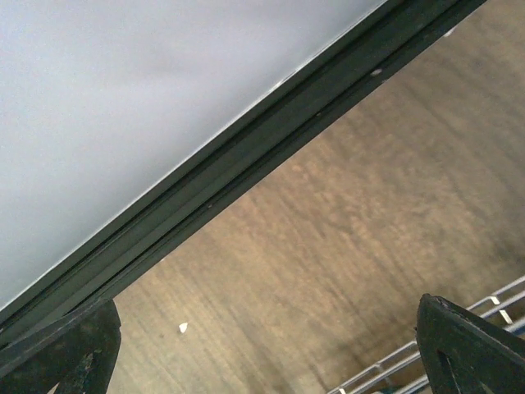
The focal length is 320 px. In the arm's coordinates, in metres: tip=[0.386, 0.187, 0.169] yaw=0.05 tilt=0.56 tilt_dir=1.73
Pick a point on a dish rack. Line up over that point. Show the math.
Dish rack: at (502, 308)
Going straight down, the gripper lands at: (281, 268)
Gap right in the picture: about 0.164 m
Gap up in the picture: about -0.029 m
Picture right, in the arm's axes = (cos(yaw), sin(yaw)) = (cos(0.05), sin(0.05)) = (0.999, 0.050)
Picture up, in the arm's axes = (-sin(yaw), cos(yaw)) = (-0.050, 0.999)
Move = gap right * picture right + gap up * picture up = 0.164 * (0.999, 0.050) + (-0.029) * (-0.050, 0.999) = (0.165, -0.021) m
Target = tip + move = (0.386, 0.187) + (0.165, -0.021) = (0.551, 0.166) m
Distance to move = sqrt(0.165^2 + (-0.021)^2) = 0.166 m
Lined up before the move (within 0.02 m)? 0.166 >= 0.02, so no
